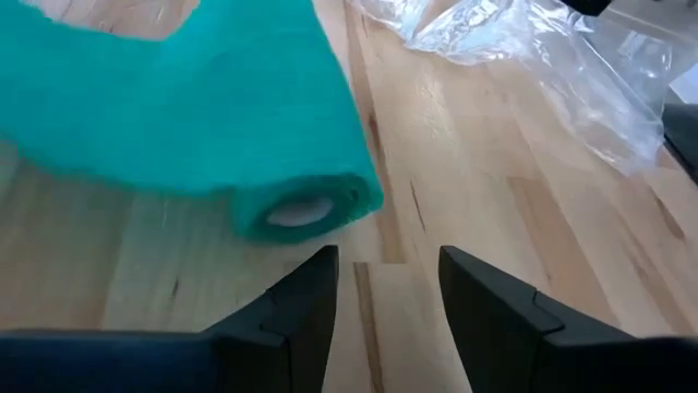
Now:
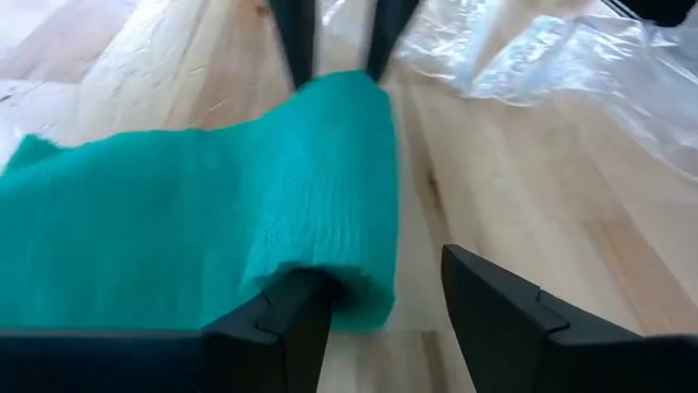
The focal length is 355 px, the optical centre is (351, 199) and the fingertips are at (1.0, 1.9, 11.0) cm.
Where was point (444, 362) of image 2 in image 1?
[373, 294]
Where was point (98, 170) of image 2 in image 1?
out of view
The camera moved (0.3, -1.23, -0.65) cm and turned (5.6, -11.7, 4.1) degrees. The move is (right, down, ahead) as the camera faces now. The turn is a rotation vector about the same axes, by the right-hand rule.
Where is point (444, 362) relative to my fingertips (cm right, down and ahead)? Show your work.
In image 1: (373, 294)
Lens distortion: small
Corrected for the turn = (373, 294) rotated by (-5.6, 11.7, -4.1) degrees = (458, 332)
Disparity in y = 332 - 362 = -30 px
Pixels from centre = 332 - 199 = 133 px
Depth = (focal length * move down - pixels from centre * move ahead) / disparity = (355 * (-1.23) - 133 * (-0.65)) / (-30) = (-436.65 - (-86.45)) / (-30) = -350.2 / (-30) = 11.7 cm
Right of the camera = (x - centre x) * depth / focal length = (444 - 351) * 11.7 / 355 = 3.1 cm
Down from the camera = (y - centre y) * depth / focal length = (362 - 199) * 11.7 / 355 = 5.4 cm
From the fingertips = (right, down, depth) - fingertips = (3.1, 5.4, 11.7) - (1.0, 1.9, 11.0) = (2.1, 3.5, 0.7) cm
If I closed now, would that point be between the fingertips? no
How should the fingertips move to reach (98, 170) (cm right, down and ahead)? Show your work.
In image 1: out of view, so can't triangulate
Estimated depth: about 13.4 cm
Right of the camera: about -9.7 cm
Down from the camera: about -1.1 cm
From the fingertips = (right, down, depth) - fingertips = (-9.7, -1.1, 13.4) - (1.0, 1.9, 11.0) = (-10.7, -3.0, 2.4) cm
If I closed now, would that point be between the fingertips? no
